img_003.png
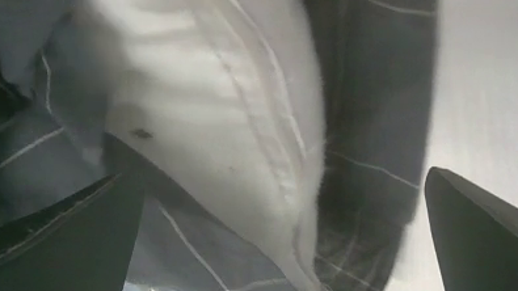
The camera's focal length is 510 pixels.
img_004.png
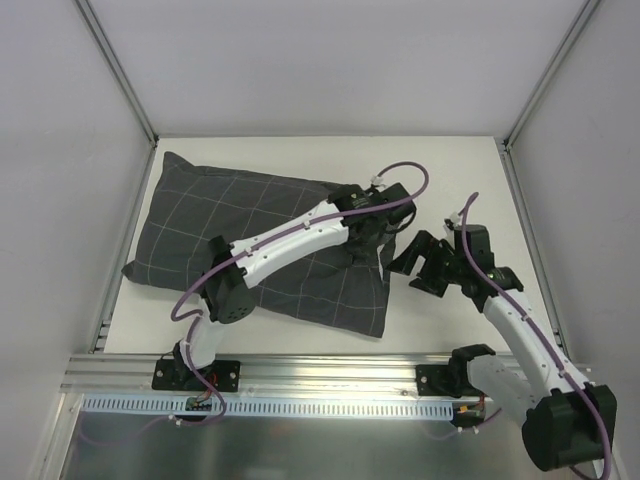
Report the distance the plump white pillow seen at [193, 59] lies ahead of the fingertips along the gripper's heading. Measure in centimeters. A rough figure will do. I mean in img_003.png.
Close to 4 cm.

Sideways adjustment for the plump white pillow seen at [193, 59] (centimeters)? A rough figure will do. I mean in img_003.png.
It comes to 3 cm to the left.

